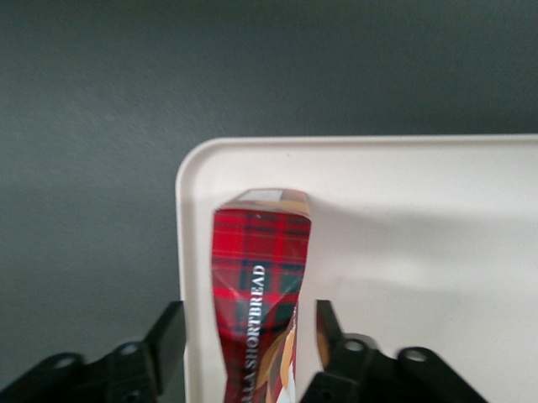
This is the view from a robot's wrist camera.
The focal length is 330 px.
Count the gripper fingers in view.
Two gripper fingers.
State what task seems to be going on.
The gripper seems to be picking up a shortbread box from a tray or placing it there.
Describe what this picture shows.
A red tartan box of shortbread sits in a cream tray on a dark grey surface, with two black gripper fingers at the bottom of the view.
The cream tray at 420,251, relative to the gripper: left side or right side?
right
